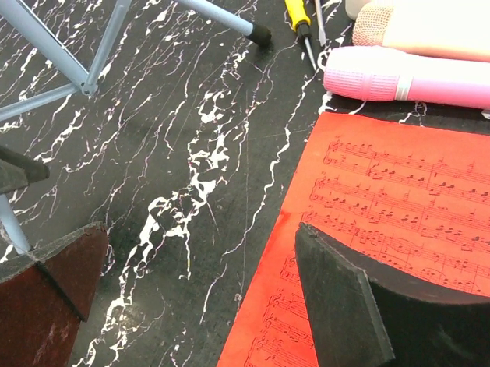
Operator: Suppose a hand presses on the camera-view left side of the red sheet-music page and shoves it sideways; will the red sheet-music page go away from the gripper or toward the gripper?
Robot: Away from the gripper.
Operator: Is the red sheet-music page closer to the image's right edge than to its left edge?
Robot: Yes.
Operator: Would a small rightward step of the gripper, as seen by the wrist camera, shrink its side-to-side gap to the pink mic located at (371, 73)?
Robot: Yes.
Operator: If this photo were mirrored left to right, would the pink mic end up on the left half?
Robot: Yes.
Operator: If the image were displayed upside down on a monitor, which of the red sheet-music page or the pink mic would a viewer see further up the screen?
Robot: The red sheet-music page.
